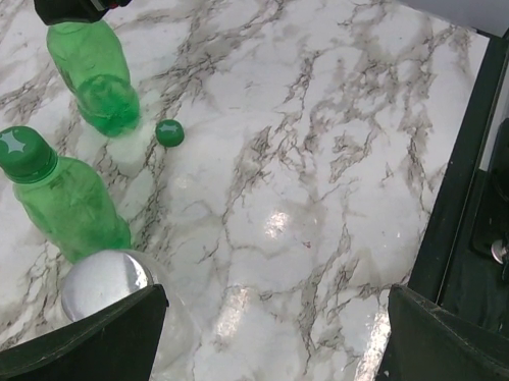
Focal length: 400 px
Planning a pinch grasp on the green cap near (x=26, y=158): how wide is it, in centimeters? Answer in JSON. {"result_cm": 2.9}
How distant is the green bottle near (x=63, y=197) from the green cap near (x=26, y=158), in centimeters? Answer in JSON. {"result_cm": 3.9}
